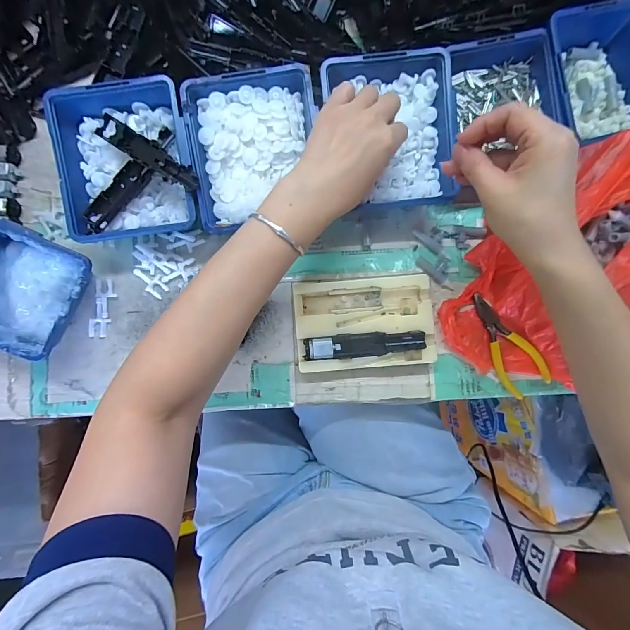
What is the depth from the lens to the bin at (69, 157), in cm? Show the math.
Edge pixels: (111, 83), (131, 237)
True span parallel to the image plane ≈ 15.6 cm
Span in the image = √((131 - 111)² + (237 - 83)²) = 155 px
Focal length ≈ 330 px
Depth = focal length × true span / span in the image = 330 × 15.6 / 155 = 33.2 cm
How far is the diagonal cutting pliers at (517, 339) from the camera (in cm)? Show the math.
Edge pixels: (473, 305), (522, 395)
True span parallel to the image plane ≈ 10.7 cm
Span in the image = √((522 - 473)² + (395 - 305)²) = 102 px
Depth = focal length × true span / span in the image = 330 × 10.7 / 102 = 34.6 cm
